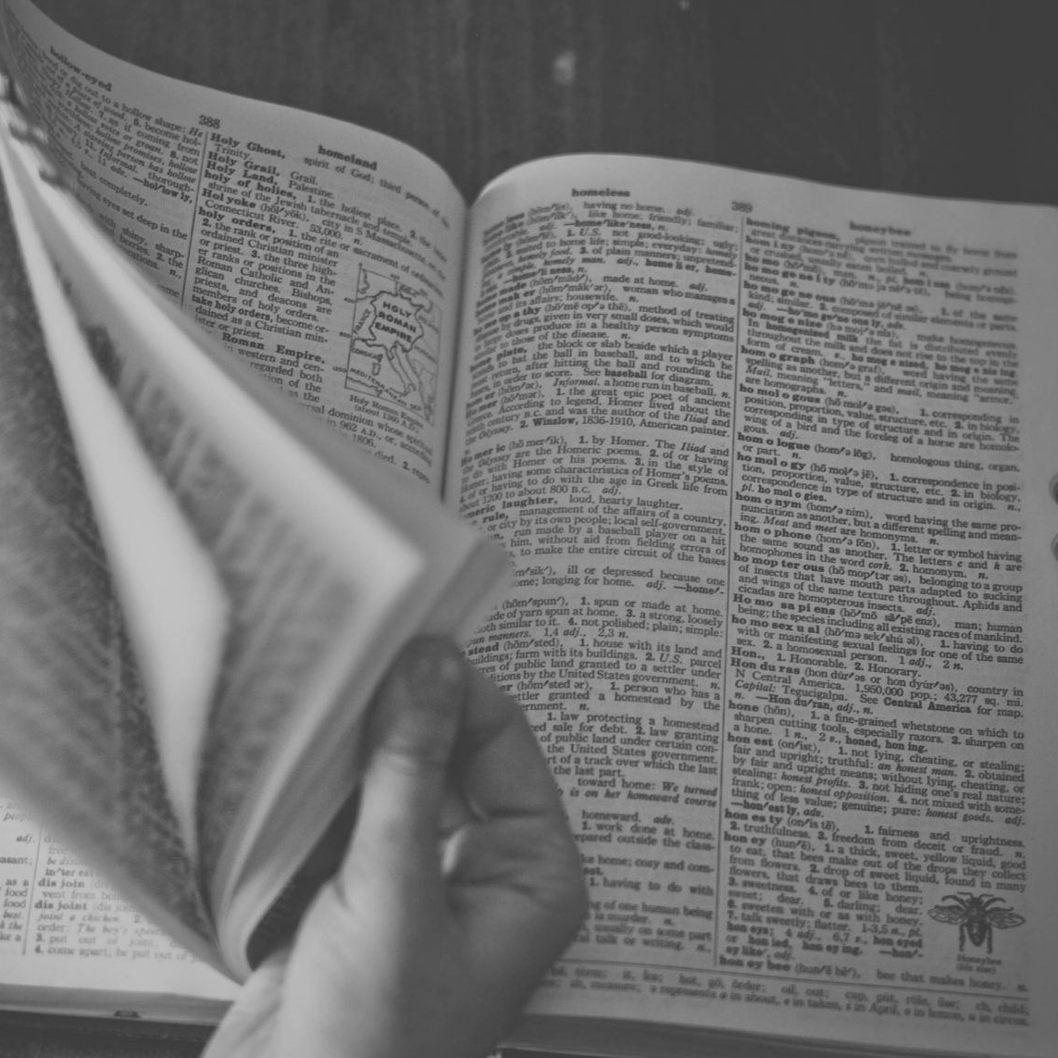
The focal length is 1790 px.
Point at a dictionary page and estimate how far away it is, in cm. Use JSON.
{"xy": [789, 595], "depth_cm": 46.6}
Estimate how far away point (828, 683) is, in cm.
46.0
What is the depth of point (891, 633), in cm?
46.6
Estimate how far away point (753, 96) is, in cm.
53.9
